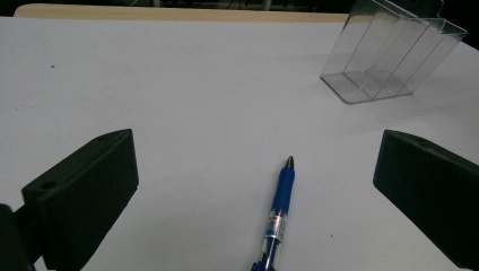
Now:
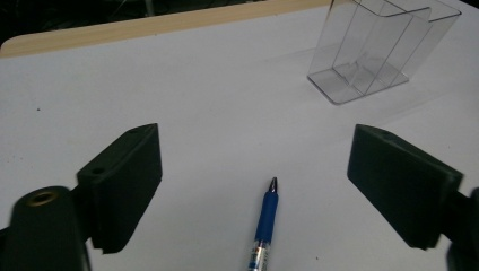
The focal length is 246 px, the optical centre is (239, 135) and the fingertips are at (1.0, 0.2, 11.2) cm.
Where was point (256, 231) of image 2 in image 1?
[273, 203]
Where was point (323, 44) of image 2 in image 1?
[336, 52]
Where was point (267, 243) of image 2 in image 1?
[284, 213]
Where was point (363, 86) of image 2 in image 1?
[372, 92]
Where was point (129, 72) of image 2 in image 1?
[148, 48]
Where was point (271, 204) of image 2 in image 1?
[288, 178]
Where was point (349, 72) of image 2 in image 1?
[359, 79]
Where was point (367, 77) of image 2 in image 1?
[376, 85]
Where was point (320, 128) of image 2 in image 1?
[332, 121]
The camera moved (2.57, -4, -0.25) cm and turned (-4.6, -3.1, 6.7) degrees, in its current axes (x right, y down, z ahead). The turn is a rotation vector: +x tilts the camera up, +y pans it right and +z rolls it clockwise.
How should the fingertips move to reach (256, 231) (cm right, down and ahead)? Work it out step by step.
Same point in image 1: (273, 203)
Lens distortion: small
Corrected for the turn = (273, 203) rotated by (4.6, 3.1, -6.7) degrees = (292, 178)
Shift in y = 178 - 231 = -53 px
Pixels from centre = 178 - 135 = 43 px
Depth = (focal length * move down - pixels from centre * move ahead) / shift = (246 * (-4) - 43 * (-0.25)) / (-53) = (-984 - (-10.75)) / (-53) = -973.25 / (-53) = 18.4 cm
Right of the camera = (x - centre x) * depth / focal length = (256 - 239) * 18.4 / 246 = 1.3 cm
Down from the camera = (y - centre y) * depth / focal length = (231 - 135) * 18.4 / 246 = 7.2 cm
From the fingertips = (right, down, depth) - fingertips = (1.3, 7.2, 18.4) - (1.0, 0.2, 11.2) = (0.3, 7.0, 7.2) cm
Between the fingers? no
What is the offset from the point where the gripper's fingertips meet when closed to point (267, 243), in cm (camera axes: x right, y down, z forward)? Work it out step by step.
Same point in image 1: (284, 213)
Lens distortion: small
Corrected for the turn = (284, 213) rotated by (4.6, 3.1, -6.7) degrees = (304, 186)
Shift in y = 186 - 243 = -57 px
Pixels from centre = 186 - 135 = 51 px
Depth = (focal length * move down - pixels from centre * move ahead) / shift = (246 * (-4) - 51 * (-0.25)) / (-57) = (-984 - (-12.75)) / (-57) = -971.25 / (-57) = 17.0 cm
Right of the camera = (x - centre x) * depth / focal length = (267 - 239) * 17.0 / 246 = 1.9 cm
Down from the camera = (y - centre y) * depth / focal length = (243 - 135) * 17.0 / 246 = 7.5 cm
From the fingertips = (right, down, depth) - fingertips = (1.9, 7.5, 17.0) - (1.0, 0.2, 11.2) = (0.9, 7.3, 5.8) cm
Between the fingers? no
